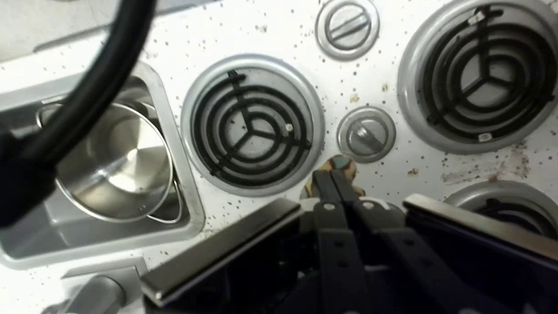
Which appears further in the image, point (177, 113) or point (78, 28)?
point (78, 28)

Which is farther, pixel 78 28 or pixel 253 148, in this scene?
pixel 78 28

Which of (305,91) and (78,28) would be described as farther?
(78,28)

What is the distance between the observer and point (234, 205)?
0.341 m

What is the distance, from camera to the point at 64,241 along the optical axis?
382mm

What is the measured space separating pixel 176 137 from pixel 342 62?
170mm

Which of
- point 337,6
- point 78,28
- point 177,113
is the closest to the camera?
point 337,6

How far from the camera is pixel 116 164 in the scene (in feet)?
1.196

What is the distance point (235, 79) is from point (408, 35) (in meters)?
0.151

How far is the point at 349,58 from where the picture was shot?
0.287 metres

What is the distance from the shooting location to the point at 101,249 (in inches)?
14.31

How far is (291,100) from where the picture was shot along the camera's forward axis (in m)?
0.291

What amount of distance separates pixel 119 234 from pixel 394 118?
31.2cm

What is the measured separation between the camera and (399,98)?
294mm

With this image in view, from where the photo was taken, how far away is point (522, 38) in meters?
0.264

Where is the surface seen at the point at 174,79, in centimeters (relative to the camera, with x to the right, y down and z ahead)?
(-9.6, -7.1, 30.4)

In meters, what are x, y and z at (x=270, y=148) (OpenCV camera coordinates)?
(-0.008, -0.008, 0.315)

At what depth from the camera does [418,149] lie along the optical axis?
1.013ft

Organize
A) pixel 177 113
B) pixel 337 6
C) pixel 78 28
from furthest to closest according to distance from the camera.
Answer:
pixel 78 28
pixel 177 113
pixel 337 6

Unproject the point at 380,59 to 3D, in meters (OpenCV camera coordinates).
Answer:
(0.087, -0.085, 0.287)

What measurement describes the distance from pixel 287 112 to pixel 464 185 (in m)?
0.182

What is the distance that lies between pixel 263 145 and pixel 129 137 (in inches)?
5.88

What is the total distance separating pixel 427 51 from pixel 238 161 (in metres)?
0.192
